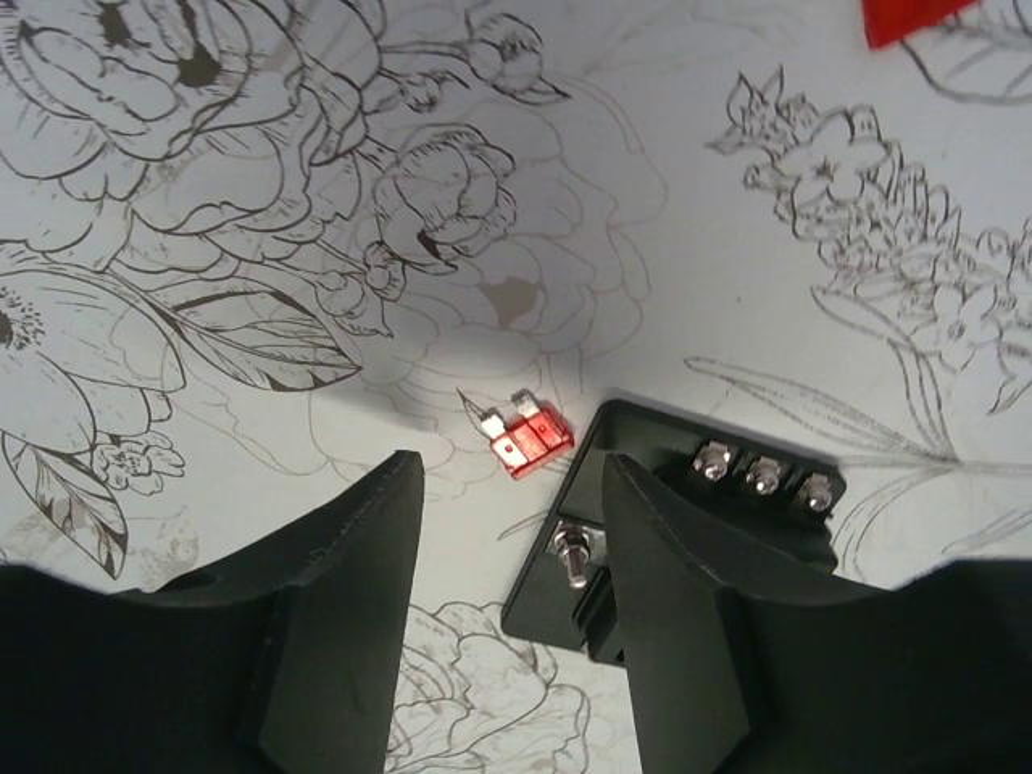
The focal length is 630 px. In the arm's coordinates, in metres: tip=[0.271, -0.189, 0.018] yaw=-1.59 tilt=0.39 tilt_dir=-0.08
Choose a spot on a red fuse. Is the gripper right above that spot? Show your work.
Red fuse: at (539, 436)
Going straight down, the gripper lands at: (491, 433)
Offset right in the picture: about 0.012 m
Offset up in the picture: about -0.001 m
Picture right, in the arm's axes = (cos(yaw), sin(yaw)) = (cos(-1.59), sin(-1.59)) = (-0.019, -1.000)
Picture up, in the arm's axes = (-sin(yaw), cos(yaw)) = (1.000, -0.019)
Move = offset right * picture right + offset up * picture up = 0.012 * (-0.019, -1.000) + (-0.001) * (1.000, -0.019) = (-0.001, -0.012) m
Target = tip + move = (0.271, -0.189) + (-0.001, -0.012) = (0.270, -0.201) m
Distance to move = sqrt((-0.001)^2 + (-0.012)^2) = 0.012 m
Lined up (within 0.02 m)? 0.012 < 0.02, so yes
